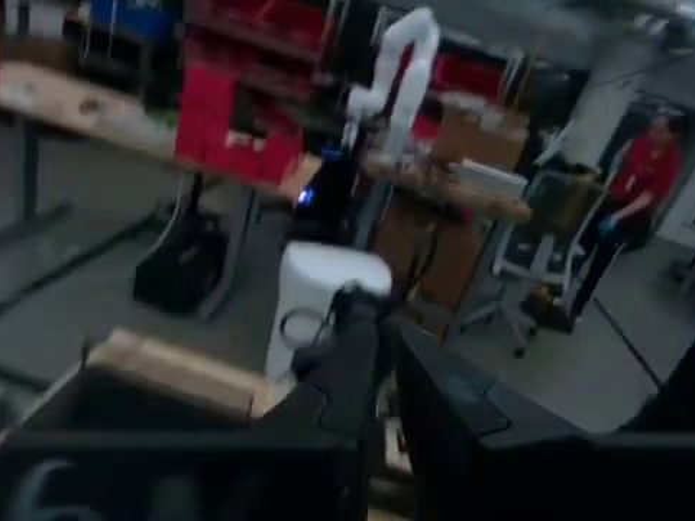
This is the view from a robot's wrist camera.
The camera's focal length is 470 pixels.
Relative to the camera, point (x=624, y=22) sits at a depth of 428 cm.
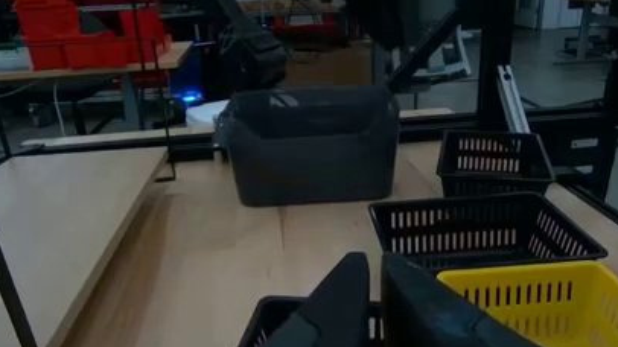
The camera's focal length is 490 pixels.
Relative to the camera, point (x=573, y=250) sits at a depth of 37 cm.
